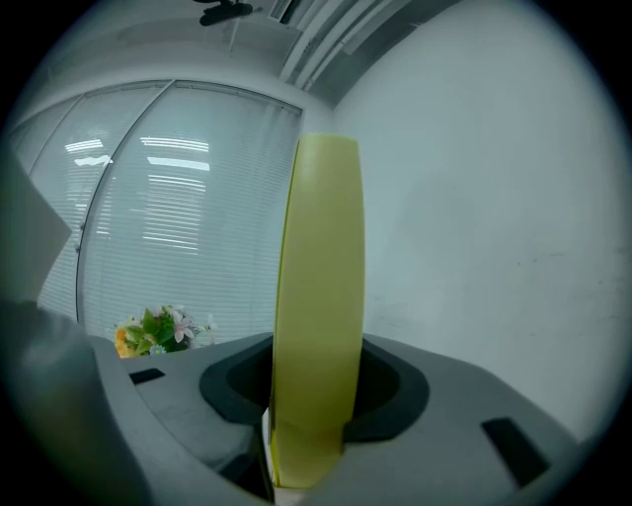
Question: What is the distance between the camera and the folder located at (x=322, y=297)?
[A] 3 inches
[B] 2 inches
Answer: A

Question: Depth reading at point (x=224, y=336)?
[A] 8 inches
[B] 13 inches
[C] 22 inches
Answer: C

Question: Which object has the greater depth, point (x=243, y=175) or point (x=352, y=324)?
[A] point (x=352, y=324)
[B] point (x=243, y=175)
Answer: B

Question: How far back from point (x=431, y=198) is point (x=182, y=257) along the optical axis?
[A] 5 inches
[B] 4 inches
[C] 3 inches
Answer: B

Question: Give me the depth of point (x=402, y=173).
[A] 13 inches
[B] 21 inches
[C] 5 inches
[D] 8 inches
Answer: B

Question: Depth estimate for point (x=281, y=336), please.
[A] 3 inches
[B] 1 inch
[C] 2 inches
Answer: A

Question: How far from point (x=431, y=198) is the folder located at (x=322, y=297)?
[A] 36 inches
[B] 23 inches
[C] 56 inches
[D] 15 inches
Answer: B

